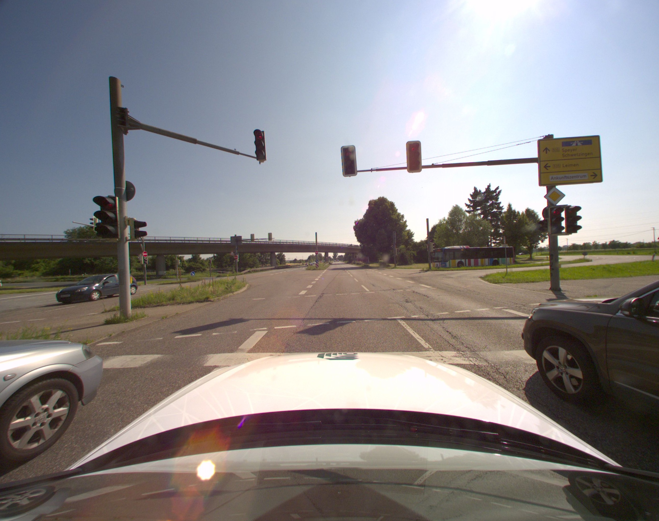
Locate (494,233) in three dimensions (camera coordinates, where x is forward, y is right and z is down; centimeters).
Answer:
(5323, 3453, -546)

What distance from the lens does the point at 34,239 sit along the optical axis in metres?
35.5

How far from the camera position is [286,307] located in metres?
8.19

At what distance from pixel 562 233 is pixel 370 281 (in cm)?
1056

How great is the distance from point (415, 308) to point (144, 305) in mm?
9876

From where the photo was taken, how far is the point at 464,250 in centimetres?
3326

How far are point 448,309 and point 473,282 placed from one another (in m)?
9.15

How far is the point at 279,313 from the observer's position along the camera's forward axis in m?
7.33

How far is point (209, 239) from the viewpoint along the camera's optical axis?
53.5 metres

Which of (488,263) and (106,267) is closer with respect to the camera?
(488,263)

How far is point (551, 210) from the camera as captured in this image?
10620 mm

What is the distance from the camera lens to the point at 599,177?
10.6m

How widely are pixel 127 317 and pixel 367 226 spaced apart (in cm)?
4739

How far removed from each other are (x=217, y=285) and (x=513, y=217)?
59.6 metres

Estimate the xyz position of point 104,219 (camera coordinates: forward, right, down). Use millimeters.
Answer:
(6532, -6085, -1040)

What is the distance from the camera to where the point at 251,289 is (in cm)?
1404

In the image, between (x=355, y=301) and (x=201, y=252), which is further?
(x=201, y=252)

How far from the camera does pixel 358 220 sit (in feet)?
173

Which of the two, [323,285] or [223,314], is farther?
[323,285]

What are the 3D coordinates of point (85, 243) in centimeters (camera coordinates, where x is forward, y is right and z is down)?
(3861, -3894, -234)

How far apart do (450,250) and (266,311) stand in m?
30.6

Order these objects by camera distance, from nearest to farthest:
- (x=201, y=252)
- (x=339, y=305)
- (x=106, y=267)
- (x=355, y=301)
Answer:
(x=339, y=305) < (x=355, y=301) < (x=201, y=252) < (x=106, y=267)

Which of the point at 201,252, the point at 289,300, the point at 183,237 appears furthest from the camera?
the point at 201,252
